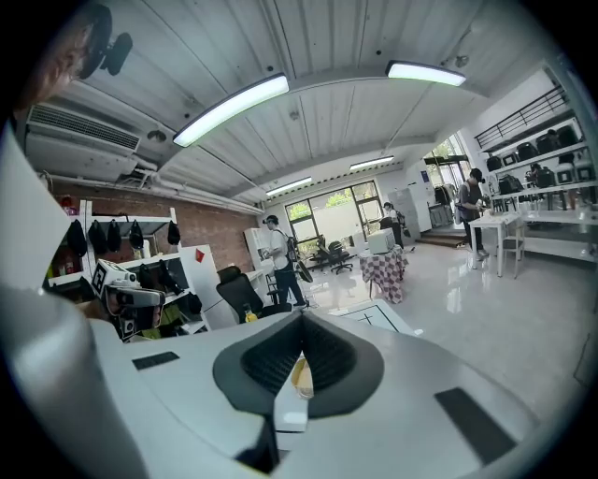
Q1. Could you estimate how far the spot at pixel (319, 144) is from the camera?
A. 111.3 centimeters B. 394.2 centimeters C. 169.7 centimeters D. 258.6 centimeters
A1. D.

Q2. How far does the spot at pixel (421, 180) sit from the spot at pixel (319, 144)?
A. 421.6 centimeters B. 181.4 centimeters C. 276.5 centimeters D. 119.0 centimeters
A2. A.

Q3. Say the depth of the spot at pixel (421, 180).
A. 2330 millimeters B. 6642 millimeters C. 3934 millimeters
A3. C.

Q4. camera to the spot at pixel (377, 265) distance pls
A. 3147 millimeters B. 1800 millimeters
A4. B.

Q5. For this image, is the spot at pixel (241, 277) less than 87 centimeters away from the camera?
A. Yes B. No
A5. B.

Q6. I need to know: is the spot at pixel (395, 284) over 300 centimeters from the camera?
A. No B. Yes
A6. A.

